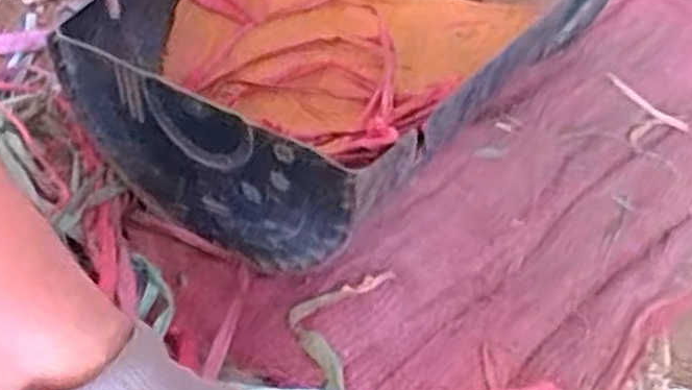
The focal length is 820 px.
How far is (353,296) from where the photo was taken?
61.1 cm

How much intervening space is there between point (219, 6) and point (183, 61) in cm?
6.1

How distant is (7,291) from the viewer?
241mm

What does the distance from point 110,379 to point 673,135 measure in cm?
68.0

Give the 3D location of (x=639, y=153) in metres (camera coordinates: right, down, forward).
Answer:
(0.257, -0.039, 0.780)

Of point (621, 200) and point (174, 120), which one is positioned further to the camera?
point (621, 200)

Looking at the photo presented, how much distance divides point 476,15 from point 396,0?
88mm

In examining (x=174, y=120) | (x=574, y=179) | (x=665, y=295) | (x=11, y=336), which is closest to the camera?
(x=11, y=336)

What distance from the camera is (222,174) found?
0.574m

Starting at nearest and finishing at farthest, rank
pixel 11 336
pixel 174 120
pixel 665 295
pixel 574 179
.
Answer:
pixel 11 336, pixel 174 120, pixel 665 295, pixel 574 179

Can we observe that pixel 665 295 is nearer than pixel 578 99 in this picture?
Yes

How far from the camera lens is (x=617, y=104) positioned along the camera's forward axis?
2.670 ft

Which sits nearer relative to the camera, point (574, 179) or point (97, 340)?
point (97, 340)

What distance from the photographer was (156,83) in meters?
0.555

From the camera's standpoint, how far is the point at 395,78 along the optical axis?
2.573 feet

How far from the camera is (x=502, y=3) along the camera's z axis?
912mm

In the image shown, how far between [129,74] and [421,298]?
27.2cm

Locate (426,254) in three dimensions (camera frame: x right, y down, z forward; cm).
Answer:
(6.0, 4.5, 65.9)

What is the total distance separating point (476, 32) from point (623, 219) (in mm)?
238

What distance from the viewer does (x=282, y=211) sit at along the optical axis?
553mm

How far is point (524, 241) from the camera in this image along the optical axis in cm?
68.9

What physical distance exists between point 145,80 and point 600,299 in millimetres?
378

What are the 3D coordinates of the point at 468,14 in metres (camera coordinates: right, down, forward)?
(0.124, -0.189, 0.869)
